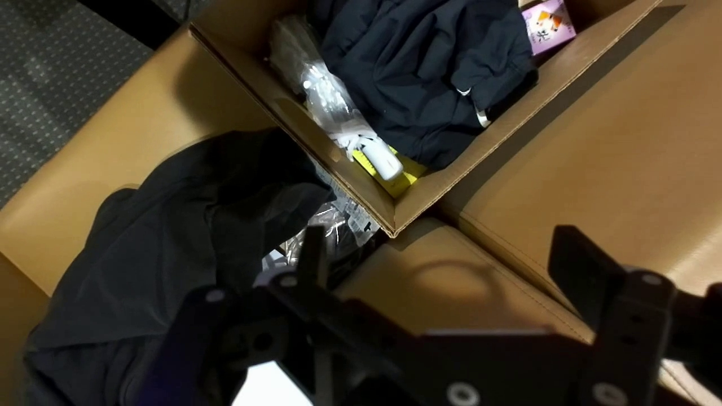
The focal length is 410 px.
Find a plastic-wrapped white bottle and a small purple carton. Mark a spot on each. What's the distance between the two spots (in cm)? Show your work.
Plastic-wrapped white bottle: pixel (381, 158), depth ≈ 52.3 cm
Small purple carton: pixel (546, 26), depth ≈ 48.5 cm
Difference in the image plane ≈ 24.5 cm
Depth difference = 52.3 − 48.5 = 3.8 cm
Total distance = √(difference in the image plane² + depth difference²) = √(24.5² + 3.8²) = 24.8 cm
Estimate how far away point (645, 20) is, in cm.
43.9
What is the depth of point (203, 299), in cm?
10.5
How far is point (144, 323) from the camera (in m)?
0.485
